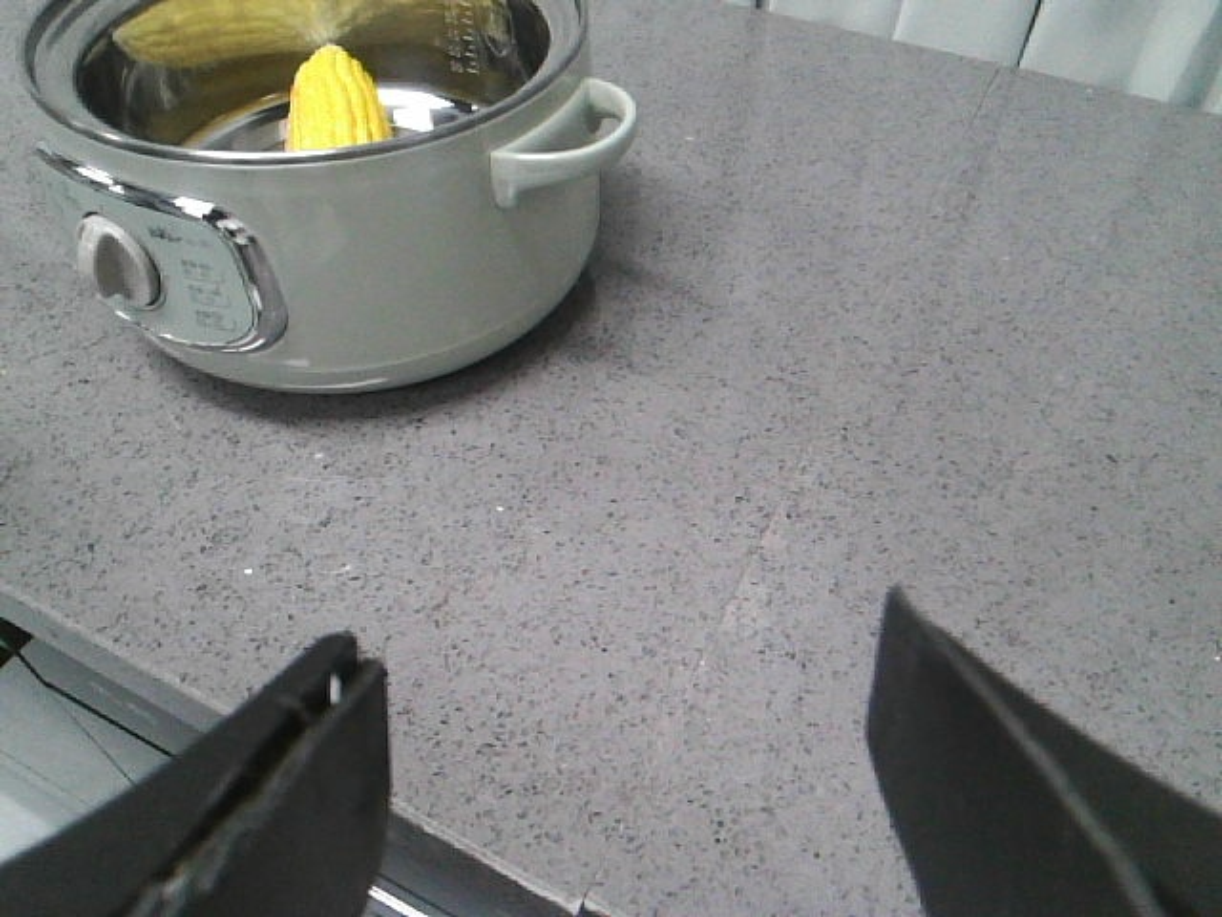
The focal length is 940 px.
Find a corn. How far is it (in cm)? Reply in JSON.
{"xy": [337, 109], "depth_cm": 43.7}
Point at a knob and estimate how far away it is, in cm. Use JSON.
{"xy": [111, 258], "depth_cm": 36.7}
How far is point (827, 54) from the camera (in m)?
0.680
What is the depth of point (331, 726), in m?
0.097
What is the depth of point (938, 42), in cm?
68.8
